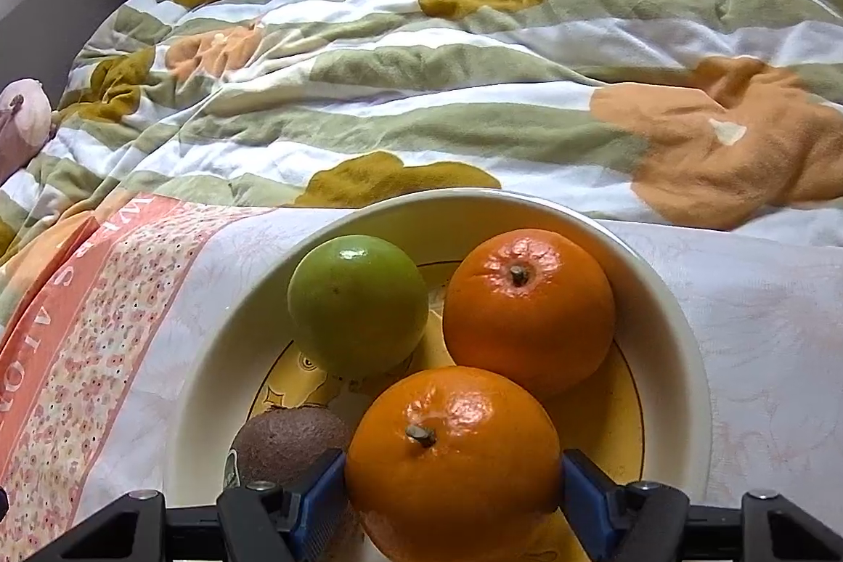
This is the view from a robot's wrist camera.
the green apple - width	5 cm.
front-most of the green apple, the pink soft toy	The green apple.
